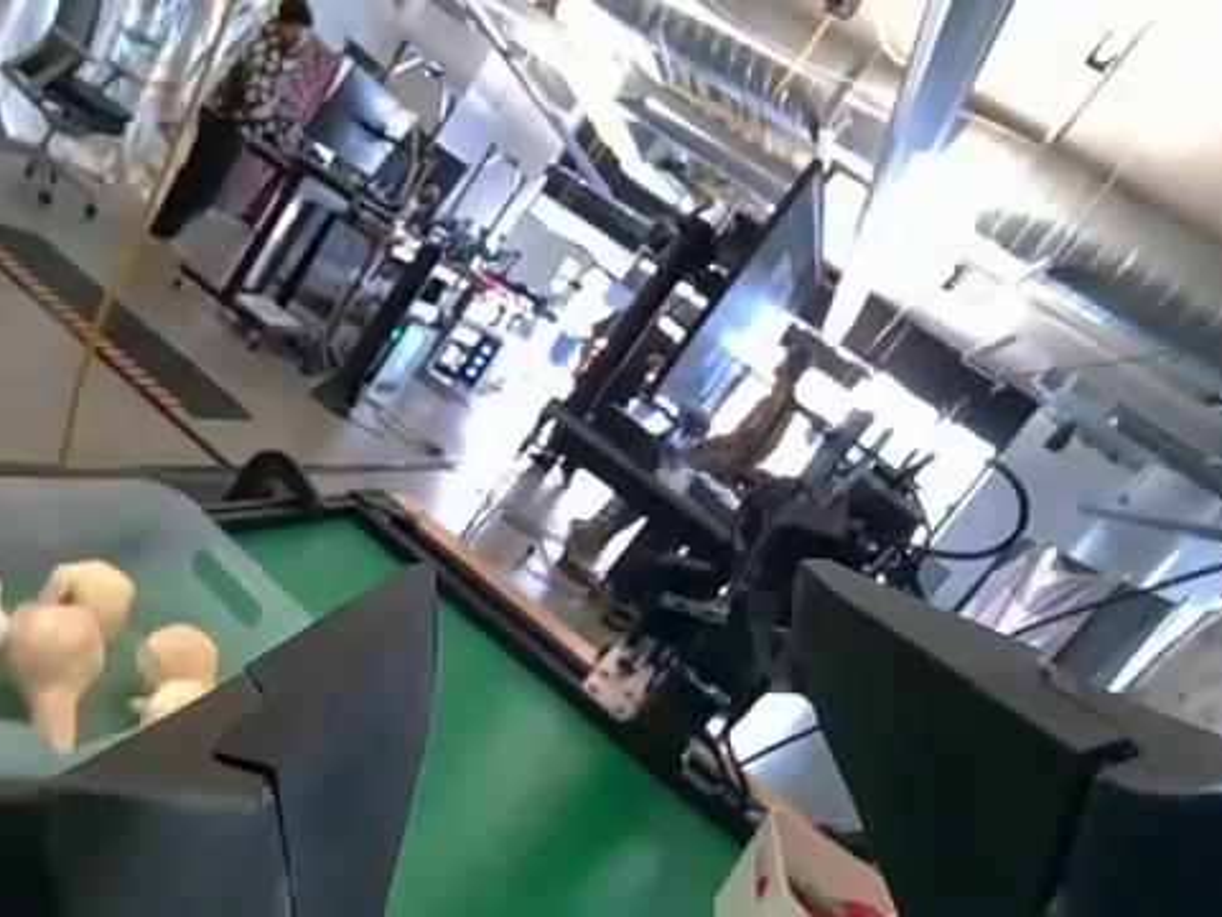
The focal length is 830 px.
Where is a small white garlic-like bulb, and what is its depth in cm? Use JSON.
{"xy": [87, 584], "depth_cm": 41.3}
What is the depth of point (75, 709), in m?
0.371
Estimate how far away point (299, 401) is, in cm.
411.4
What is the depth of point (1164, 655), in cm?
393.5
